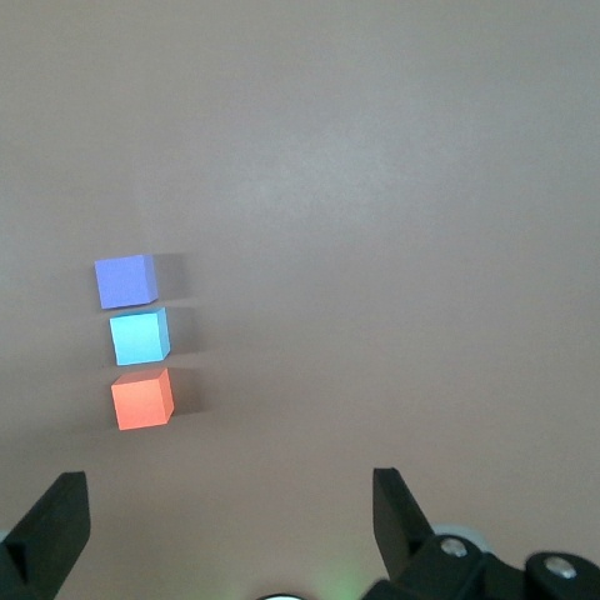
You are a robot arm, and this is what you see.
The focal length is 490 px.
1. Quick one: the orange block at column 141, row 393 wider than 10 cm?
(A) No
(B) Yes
A
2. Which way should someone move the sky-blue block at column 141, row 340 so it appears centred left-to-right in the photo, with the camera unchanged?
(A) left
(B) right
B
